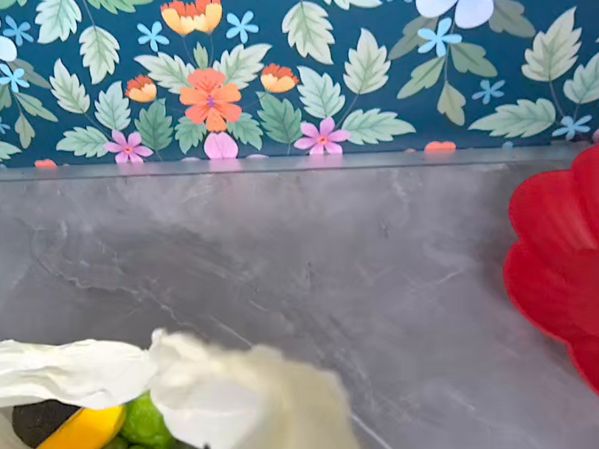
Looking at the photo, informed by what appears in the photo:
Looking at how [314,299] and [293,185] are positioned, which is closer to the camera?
[314,299]

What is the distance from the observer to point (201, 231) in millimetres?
543

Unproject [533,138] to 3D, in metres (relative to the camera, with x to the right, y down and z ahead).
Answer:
(0.243, -0.090, 0.600)

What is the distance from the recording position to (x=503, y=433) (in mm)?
429

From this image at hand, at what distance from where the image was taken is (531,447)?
423 millimetres

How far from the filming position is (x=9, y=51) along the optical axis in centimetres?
49.8

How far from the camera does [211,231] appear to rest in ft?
1.784

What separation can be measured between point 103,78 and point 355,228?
0.320 metres

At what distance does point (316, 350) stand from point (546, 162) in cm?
31.3

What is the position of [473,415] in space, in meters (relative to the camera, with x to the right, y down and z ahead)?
(0.129, 0.139, 0.436)

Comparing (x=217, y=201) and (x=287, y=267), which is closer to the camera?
(x=287, y=267)

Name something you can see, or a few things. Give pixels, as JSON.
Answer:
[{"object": "bumpy lime-green fruit", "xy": [145, 422]}, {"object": "dark avocado", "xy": [42, 419]}]

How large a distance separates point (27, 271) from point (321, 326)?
0.332 metres

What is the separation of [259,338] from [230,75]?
26.1cm

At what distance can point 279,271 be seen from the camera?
513 millimetres

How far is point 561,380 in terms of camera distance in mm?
450

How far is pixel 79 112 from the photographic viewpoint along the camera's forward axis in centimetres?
56.8

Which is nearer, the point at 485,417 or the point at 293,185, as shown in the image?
the point at 485,417
